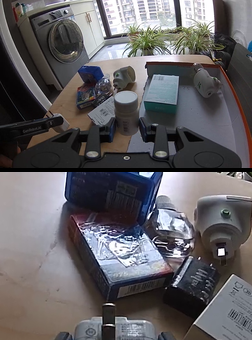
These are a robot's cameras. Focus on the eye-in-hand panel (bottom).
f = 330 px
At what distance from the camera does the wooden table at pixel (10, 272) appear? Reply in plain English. The distance between the lens and the wooden table at pixel (10, 272) is 24.8 centimeters.
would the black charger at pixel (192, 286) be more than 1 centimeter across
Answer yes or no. Yes.
